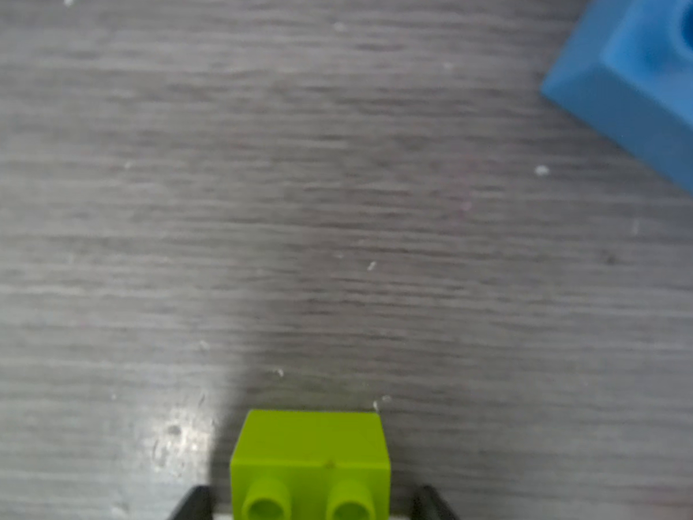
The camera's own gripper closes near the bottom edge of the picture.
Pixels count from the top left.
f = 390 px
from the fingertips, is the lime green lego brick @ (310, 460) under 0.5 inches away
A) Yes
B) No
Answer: B)
